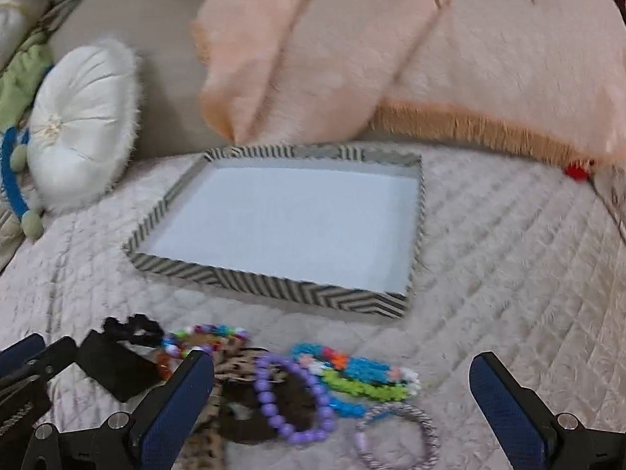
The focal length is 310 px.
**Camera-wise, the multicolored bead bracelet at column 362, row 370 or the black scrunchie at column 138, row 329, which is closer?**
the multicolored bead bracelet

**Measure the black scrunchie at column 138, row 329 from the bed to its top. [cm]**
3.4 cm

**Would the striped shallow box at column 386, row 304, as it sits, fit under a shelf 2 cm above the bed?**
no

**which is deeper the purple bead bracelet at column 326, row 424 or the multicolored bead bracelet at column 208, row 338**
the multicolored bead bracelet

